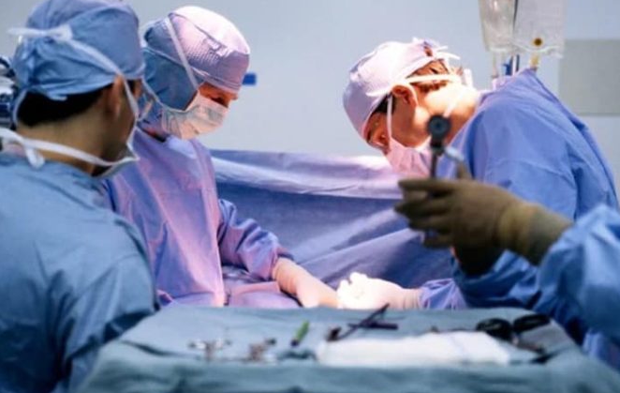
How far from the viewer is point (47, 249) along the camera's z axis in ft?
4.79

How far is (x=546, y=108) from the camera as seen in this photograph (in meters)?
1.95

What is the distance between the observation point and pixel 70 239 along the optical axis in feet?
4.81

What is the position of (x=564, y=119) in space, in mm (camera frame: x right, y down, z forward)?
(568, -172, 1973)

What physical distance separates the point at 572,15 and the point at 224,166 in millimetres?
1512

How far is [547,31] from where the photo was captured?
7.36 ft

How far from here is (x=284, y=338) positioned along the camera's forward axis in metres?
1.20

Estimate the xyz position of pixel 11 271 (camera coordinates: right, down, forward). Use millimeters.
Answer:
(-495, 124, 1463)

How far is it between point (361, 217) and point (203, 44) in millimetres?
787

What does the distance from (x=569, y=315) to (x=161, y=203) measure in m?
1.33

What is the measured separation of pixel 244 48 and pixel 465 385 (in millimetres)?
1735

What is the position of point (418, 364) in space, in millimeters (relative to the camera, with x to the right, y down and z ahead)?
(128, 198, 1041)

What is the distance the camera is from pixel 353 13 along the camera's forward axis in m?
3.37

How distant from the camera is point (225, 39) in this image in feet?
8.31

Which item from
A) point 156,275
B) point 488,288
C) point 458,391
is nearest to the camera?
point 458,391

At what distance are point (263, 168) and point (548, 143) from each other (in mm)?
1281

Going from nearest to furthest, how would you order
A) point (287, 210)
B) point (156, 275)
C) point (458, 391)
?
point (458, 391) < point (156, 275) < point (287, 210)

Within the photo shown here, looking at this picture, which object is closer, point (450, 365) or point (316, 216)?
point (450, 365)

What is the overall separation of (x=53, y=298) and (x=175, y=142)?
126 centimetres

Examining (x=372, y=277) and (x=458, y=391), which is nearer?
(x=458, y=391)

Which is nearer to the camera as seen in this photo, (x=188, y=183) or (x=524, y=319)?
(x=524, y=319)

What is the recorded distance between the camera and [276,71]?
3.44m

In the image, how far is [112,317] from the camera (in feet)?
4.55
